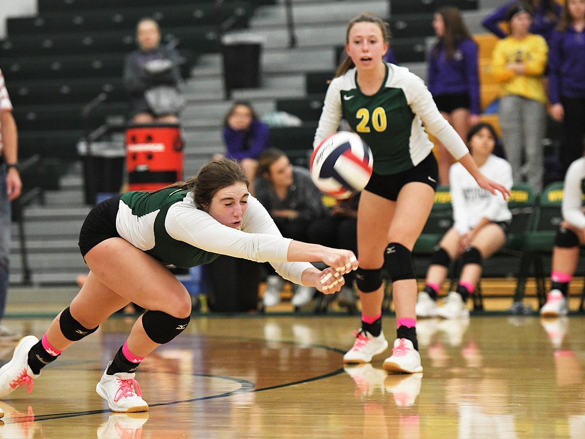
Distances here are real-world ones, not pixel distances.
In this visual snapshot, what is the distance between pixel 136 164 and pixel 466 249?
3.18 meters

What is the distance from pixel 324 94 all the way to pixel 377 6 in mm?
2355

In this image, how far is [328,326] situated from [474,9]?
922 cm

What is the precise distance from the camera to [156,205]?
22.3 feet

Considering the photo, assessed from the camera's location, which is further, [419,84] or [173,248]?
[419,84]

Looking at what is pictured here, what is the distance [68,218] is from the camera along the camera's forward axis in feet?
70.5

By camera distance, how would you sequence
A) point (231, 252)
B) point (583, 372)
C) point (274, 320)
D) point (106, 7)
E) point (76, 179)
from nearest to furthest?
point (231, 252) < point (583, 372) < point (274, 320) < point (76, 179) < point (106, 7)

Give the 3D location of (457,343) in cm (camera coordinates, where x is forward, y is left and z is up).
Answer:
(1079, -98, -74)

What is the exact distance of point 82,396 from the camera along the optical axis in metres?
7.56

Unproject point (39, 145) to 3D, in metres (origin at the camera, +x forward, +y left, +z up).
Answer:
(22.76, 3.18, 0.93)

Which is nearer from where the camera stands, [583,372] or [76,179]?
[583,372]

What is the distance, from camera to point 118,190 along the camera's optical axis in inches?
788

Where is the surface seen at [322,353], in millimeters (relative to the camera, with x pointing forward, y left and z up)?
(10227, -172, -755)

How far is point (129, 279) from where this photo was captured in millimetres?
6901

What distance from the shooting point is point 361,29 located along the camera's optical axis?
8915mm

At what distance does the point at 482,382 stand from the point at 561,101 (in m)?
9.06

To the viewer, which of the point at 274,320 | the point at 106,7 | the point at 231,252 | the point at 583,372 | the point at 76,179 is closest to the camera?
the point at 231,252

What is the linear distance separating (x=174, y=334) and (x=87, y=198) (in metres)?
13.7

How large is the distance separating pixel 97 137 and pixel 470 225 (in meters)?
8.04

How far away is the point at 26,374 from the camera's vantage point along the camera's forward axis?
7.44 m

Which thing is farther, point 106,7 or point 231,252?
point 106,7

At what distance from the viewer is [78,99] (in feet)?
78.4

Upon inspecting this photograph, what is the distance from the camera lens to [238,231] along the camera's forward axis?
620 cm
